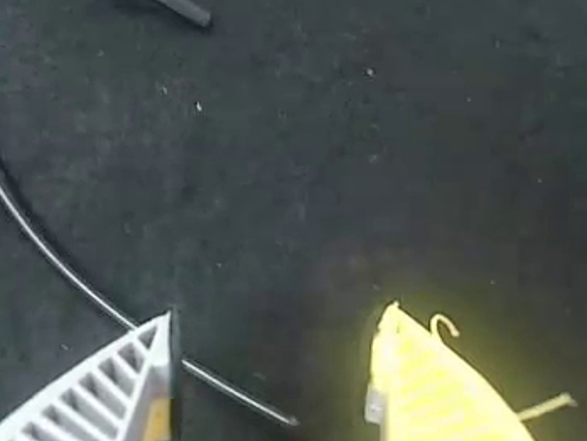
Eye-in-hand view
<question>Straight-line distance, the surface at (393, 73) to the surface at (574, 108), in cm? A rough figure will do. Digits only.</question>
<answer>5</answer>
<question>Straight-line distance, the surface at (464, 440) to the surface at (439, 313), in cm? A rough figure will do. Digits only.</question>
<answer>8</answer>
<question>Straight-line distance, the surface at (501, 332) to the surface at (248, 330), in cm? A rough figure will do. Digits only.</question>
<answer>6</answer>
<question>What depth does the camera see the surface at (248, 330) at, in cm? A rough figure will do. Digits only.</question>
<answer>17</answer>
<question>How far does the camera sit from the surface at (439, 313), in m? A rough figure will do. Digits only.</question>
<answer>0.17</answer>
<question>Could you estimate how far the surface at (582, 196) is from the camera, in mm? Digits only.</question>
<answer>190</answer>
